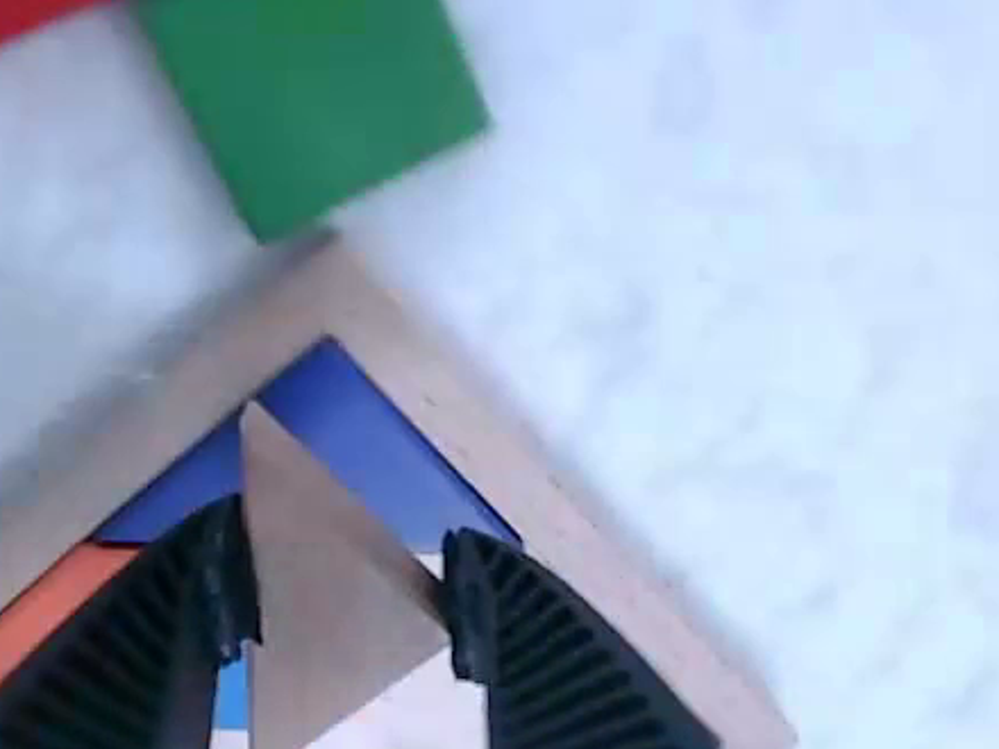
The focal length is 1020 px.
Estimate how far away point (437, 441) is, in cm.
15.0
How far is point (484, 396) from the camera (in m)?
0.15
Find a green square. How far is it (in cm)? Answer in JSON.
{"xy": [312, 57], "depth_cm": 13.1}
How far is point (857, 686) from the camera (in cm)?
17.6
